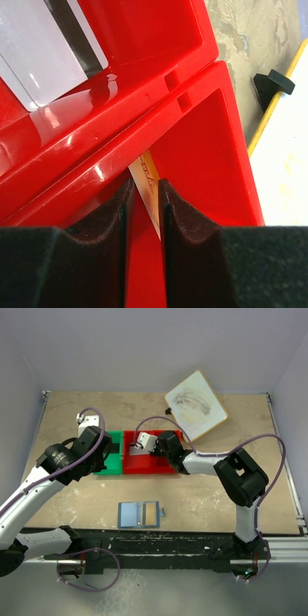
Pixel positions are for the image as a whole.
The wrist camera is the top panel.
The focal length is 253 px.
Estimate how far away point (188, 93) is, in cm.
10.3
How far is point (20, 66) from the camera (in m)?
0.128
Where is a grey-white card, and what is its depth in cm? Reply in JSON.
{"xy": [34, 51], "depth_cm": 13.2}
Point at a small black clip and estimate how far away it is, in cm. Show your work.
Location: (273, 82)
Endpoints: (257, 94), (284, 76)
Size in the image = sqrt((284 - 257)^2 + (94 - 76)^2) = 32 px
Physical size: about 3.4 cm
Depth = focal length * physical size / size in the image = 253 * 3.4 / 32 = 26.9 cm
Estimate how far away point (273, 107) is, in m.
0.261
